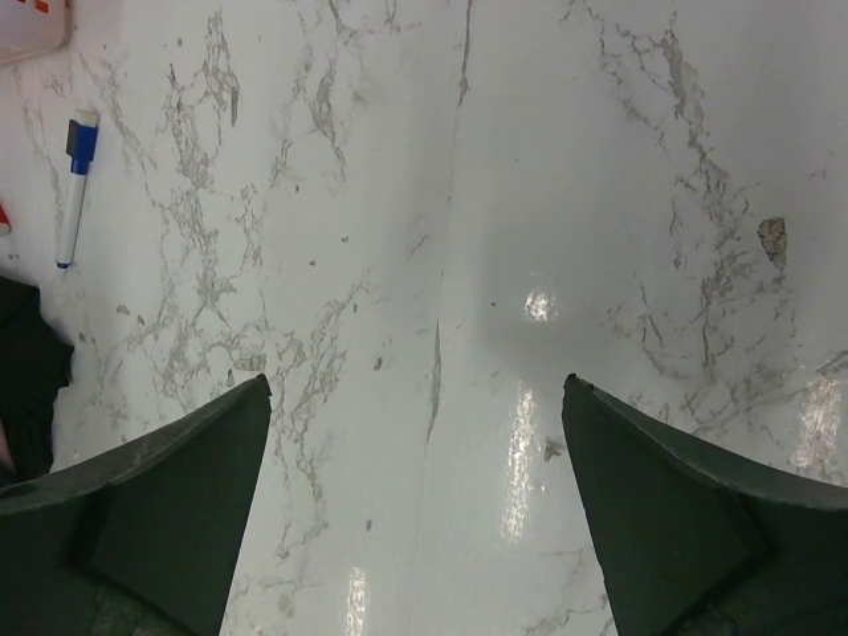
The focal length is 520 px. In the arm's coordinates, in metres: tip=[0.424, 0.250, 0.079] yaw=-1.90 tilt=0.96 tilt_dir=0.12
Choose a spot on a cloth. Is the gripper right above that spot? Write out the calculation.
Cloth: at (33, 354)
Spot straight below the gripper: (501, 366)
Gap right in the picture ≈ -0.372 m
Gap up in the picture ≈ -0.012 m (as if seen from straight overhead; perspective puts the point's pixel above the landing spot)
Picture right, in the arm's axes = (cos(yaw), sin(yaw)) = (cos(-1.90), sin(-1.90)) = (-0.323, -0.946)
Picture up, in the arm's axes = (-sin(yaw), cos(yaw)) = (0.946, -0.323)
Move = gap right × picture right + gap up × picture up = -0.372 × (-0.323, -0.946) + (-0.012) × (0.946, -0.323) = (0.109, 0.356) m
New position = tip + move = (0.424, 0.250) + (0.109, 0.356) = (0.533, 0.606) m
Distance to move = √(0.109² + 0.356²) = 0.372 m
Lined up (within 0.02 m)? 0.372 ≥ 0.02, so no
